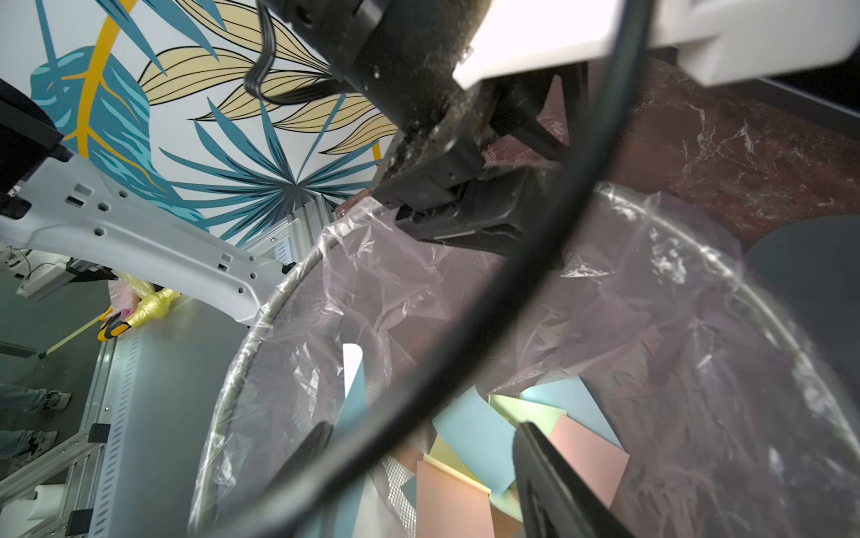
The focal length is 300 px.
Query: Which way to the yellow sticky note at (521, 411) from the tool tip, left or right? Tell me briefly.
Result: Measured against the claw, the yellow sticky note at (521, 411) lies right.
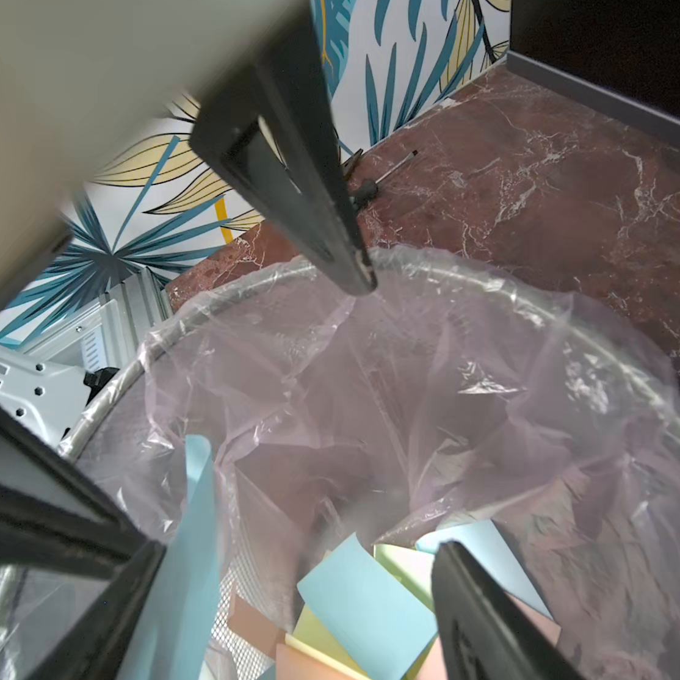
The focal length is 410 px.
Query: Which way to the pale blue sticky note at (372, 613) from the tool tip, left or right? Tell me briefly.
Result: Measured against the claw, the pale blue sticky note at (372, 613) lies right.
